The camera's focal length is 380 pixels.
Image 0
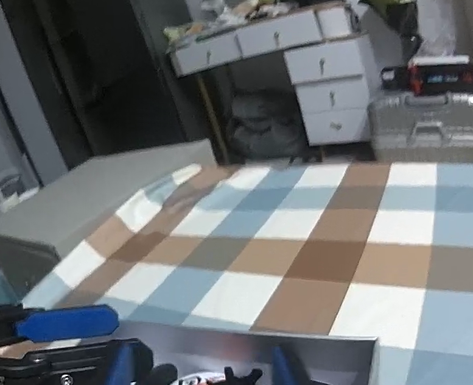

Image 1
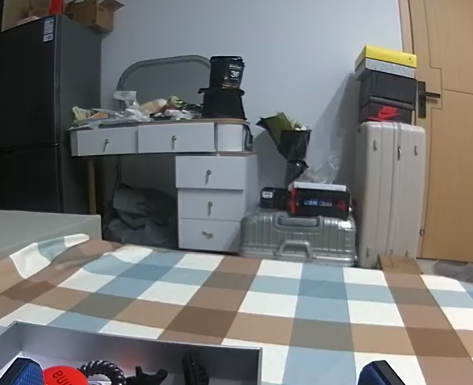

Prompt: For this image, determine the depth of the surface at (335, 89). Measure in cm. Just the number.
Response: 206.0

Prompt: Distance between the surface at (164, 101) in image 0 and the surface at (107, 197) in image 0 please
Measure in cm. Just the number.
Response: 155.3

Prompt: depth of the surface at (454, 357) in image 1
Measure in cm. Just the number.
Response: 30.0

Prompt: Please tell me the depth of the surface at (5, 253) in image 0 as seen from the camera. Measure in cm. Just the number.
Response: 63.5

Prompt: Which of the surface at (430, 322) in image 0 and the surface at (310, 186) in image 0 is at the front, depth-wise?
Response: surface at (430, 322) in image 0

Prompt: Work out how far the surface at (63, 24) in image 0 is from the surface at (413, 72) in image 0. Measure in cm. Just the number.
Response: 215.6

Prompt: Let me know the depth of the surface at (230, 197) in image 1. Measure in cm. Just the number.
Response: 178.4

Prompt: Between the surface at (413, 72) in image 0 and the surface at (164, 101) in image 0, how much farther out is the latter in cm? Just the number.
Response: 81.9

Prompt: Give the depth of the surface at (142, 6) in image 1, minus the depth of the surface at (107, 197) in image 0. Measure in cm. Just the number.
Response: 164.1

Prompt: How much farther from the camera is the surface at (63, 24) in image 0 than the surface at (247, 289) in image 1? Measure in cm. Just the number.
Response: 171.6

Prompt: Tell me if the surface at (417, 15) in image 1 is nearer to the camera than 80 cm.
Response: No.

